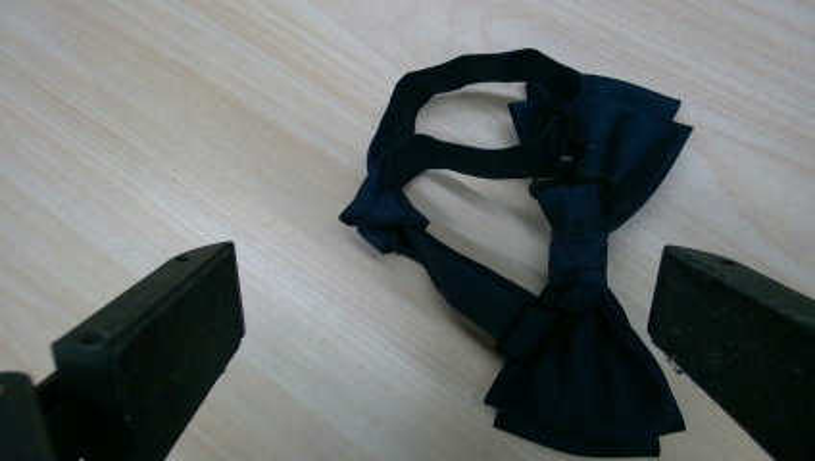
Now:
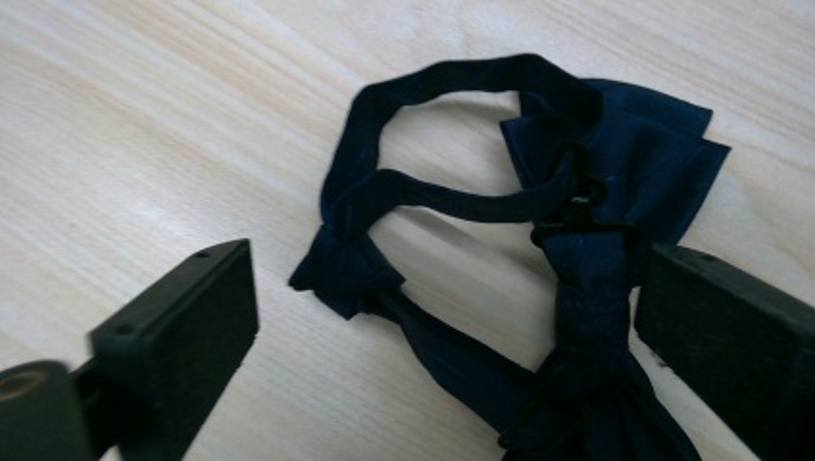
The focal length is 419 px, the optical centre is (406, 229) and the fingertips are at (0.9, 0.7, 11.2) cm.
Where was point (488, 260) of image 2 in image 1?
[497, 216]
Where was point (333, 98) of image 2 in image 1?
[381, 88]
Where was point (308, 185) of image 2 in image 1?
[358, 154]
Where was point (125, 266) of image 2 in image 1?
[211, 212]
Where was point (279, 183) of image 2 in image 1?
[335, 151]
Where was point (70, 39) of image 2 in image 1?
[187, 41]
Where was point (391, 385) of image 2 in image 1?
[413, 315]
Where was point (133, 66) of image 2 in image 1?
[231, 61]
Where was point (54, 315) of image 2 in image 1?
[153, 249]
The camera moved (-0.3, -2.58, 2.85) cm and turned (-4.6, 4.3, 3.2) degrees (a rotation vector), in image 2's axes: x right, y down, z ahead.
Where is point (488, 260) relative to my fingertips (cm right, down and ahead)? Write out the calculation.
Same point in image 1: (497, 216)
Lens distortion: small
Without the rotation = (497, 216) rotated by (4.6, -4.3, -3.2) degrees = (463, 178)
Parallax in y = 178 - 260 = -82 px
Pixels from centre = 178 - 229 = -51 px
Depth = (focal length · move down - pixels from centre · move ahead) / parallax = (419 · (-2.58) - (-51) · 2.85) / (-82) = (-1081.02 - (-145.35)) / (-82) = -935.67 / (-82) = 11.4 cm
Right of the camera = (x - centre x) · depth / focal length = (488 - 406) · 11.4 / 419 = 2.2 cm
Down from the camera = (y - centre y) · depth / focal length = (260 - 229) · 11.4 / 419 = 0.8 cm
Offset = (right, down, depth) - fingertips = (2.2, 0.8, 11.4) - (0.9, 0.7, 11.2) = (1.3, 0.1, 0.2) cm
Between the fingers? yes
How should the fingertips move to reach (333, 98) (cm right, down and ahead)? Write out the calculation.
Same point in image 1: (381, 88)
Lens distortion: small
Without the rotation = (381, 88) rotated by (4.6, -4.3, -3.2) degrees = (339, 51)
Parallax in y = 51 - 98 = -47 px
Pixels from centre = 51 - 229 = -178 px
Depth = (focal length · move down - pixels from centre · move ahead) / parallax = (419 · (-2.58) - (-178) · 2.85) / (-47) = (-1081.02 - (-507.3)) / (-47) = -573.72 / (-47) = 12.2 cm
Right of the camera = (x - centre x) · depth / focal length = (333 - 406) · 12.2 / 419 = -2.1 cm
Down from the camera = (y - centre y) · depth / focal length = (98 - 229) · 12.2 / 419 = -3.8 cm
Offset = (right, down, depth) - fingertips = (-2.1, -3.8, 12.2) - (0.9, 0.7, 11.2) = (-3.0, -4.5, 1.0) cm
Between the fingers? no
